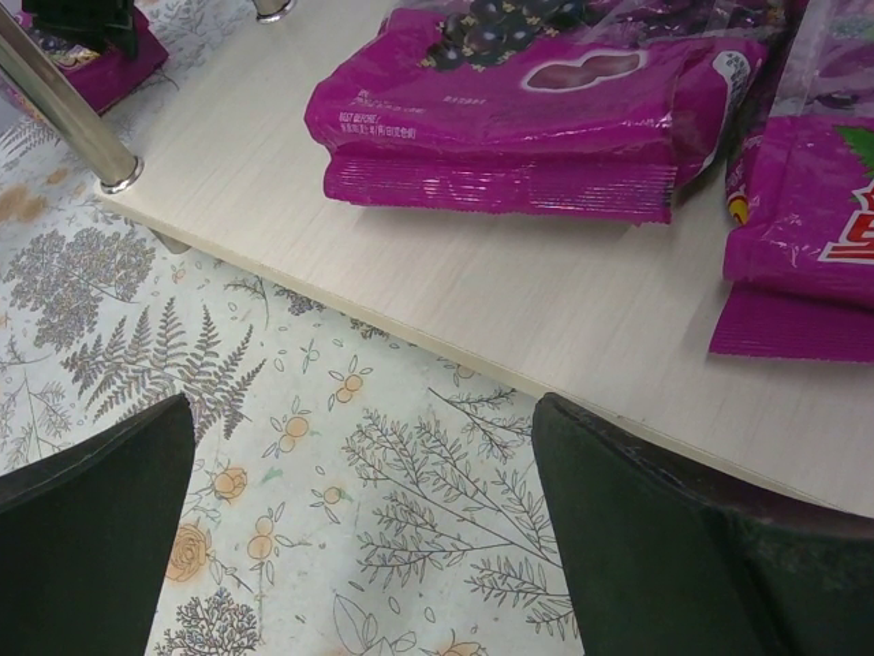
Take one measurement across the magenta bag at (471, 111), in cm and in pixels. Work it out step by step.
Real span ≈ 14.0 cm
Edge pixels: (307, 111), (732, 111)
Span in the image = 732 - 307 = 425 px
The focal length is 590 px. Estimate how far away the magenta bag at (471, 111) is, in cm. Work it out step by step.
Distance from the camera = focal length * real span / span in the image = 590 * 14.0 / 425 = 19.4 cm
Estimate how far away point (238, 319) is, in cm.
35.7
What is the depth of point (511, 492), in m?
0.251
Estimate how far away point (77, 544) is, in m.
0.089
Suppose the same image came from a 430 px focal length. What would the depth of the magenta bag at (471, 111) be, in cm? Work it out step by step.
Distance from the camera = focal length * real span / span in the image = 430 * 14.0 / 425 = 14.2 cm
